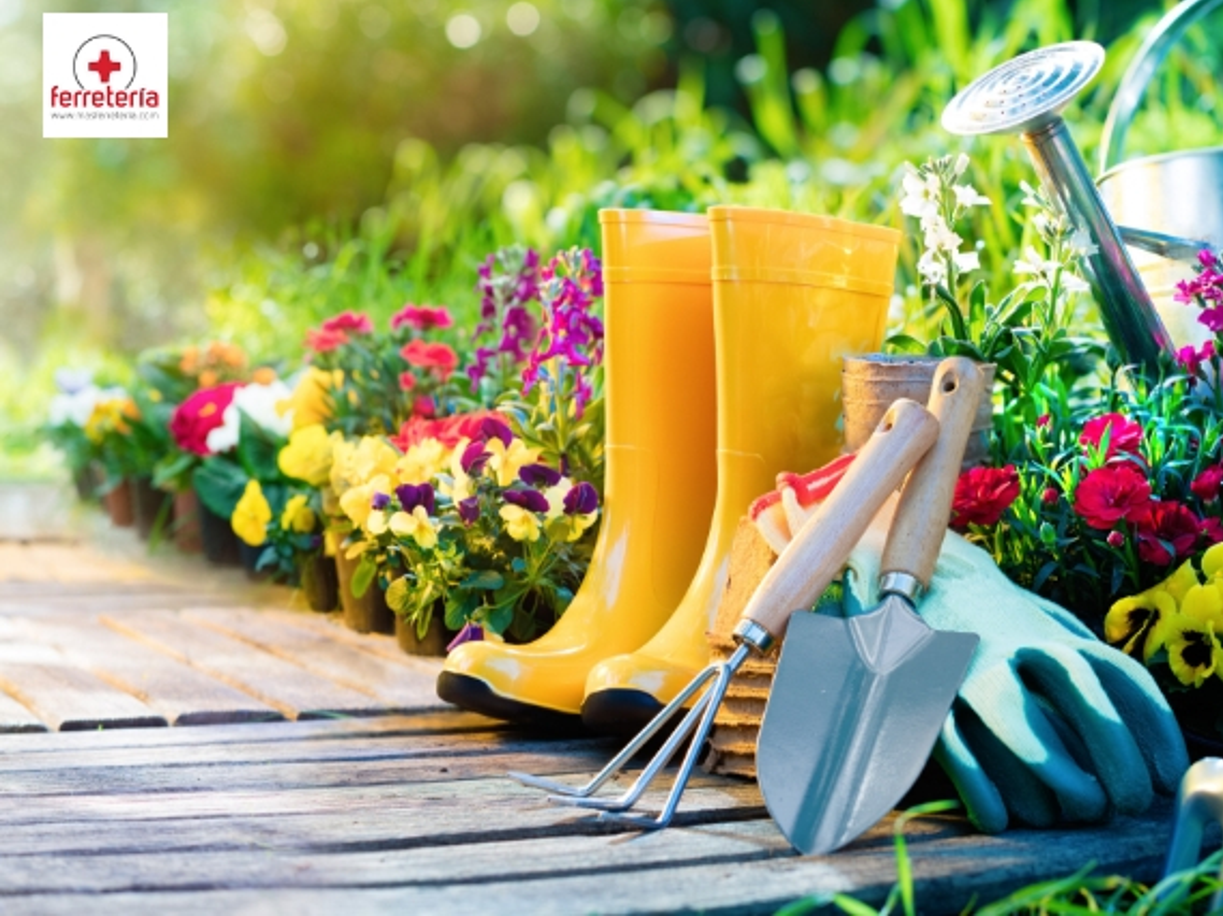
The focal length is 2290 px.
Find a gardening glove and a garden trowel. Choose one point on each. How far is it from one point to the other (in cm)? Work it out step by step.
Gardening glove: pixel (1019, 687), depth ≈ 127.4 cm
Garden trowel: pixel (873, 663), depth ≈ 127.2 cm
Offset across the image ≈ 8.2 cm
Depth offset = 127.4 - 127.2 = 0.2 cm
Distance = √(offset across the image² + depth offset²) = √(8.2² + 0.2²) = 8.2 cm
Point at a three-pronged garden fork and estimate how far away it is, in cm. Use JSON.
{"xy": [764, 611], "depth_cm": 127.2}
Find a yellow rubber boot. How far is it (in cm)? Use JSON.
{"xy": [759, 405], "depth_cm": 149.4}
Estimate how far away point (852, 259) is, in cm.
150.7
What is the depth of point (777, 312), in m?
1.483
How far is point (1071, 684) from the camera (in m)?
1.277
